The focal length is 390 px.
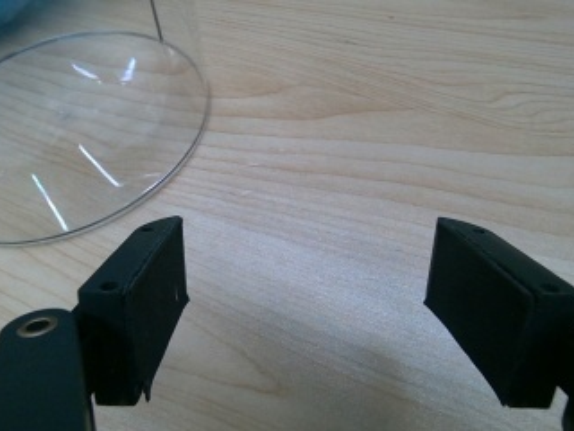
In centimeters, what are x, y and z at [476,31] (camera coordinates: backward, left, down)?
(-21.4, -10.2, -10.0)

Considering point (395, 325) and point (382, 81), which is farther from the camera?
point (382, 81)

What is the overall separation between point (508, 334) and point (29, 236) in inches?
6.41

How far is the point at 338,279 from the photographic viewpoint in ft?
0.45

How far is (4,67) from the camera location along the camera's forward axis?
0.21 meters

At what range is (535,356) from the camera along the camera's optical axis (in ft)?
0.23

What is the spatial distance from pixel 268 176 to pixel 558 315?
0.12 metres

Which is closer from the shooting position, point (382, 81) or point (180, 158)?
point (180, 158)

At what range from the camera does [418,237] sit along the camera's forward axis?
147 millimetres

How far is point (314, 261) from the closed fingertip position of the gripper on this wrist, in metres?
0.03

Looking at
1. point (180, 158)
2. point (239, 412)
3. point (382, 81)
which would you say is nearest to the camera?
point (239, 412)

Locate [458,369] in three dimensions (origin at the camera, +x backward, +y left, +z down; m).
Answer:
(-0.122, -0.053, 0.048)

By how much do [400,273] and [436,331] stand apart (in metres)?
0.02

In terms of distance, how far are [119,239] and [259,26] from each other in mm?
146

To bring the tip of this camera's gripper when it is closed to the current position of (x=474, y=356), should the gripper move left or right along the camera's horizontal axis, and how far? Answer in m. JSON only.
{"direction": "right", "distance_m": 0.034}

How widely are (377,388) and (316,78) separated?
0.473 ft

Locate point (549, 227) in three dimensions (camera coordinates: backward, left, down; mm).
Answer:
(-148, -98, 4)

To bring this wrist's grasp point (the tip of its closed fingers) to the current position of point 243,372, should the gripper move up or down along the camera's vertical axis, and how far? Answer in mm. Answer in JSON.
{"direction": "down", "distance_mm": 41}

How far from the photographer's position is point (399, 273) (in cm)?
13.9

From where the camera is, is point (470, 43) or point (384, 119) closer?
point (384, 119)

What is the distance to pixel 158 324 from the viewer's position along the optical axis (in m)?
0.08

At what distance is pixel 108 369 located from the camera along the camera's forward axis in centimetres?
6.8

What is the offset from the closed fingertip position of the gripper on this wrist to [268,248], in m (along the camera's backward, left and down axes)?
(-0.033, 0.012, 0.004)

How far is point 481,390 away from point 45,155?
194 millimetres

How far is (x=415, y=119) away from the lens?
0.18 metres

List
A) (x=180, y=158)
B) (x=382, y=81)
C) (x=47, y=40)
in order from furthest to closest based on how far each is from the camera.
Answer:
1. (x=47, y=40)
2. (x=382, y=81)
3. (x=180, y=158)

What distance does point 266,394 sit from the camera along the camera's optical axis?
4.67 inches
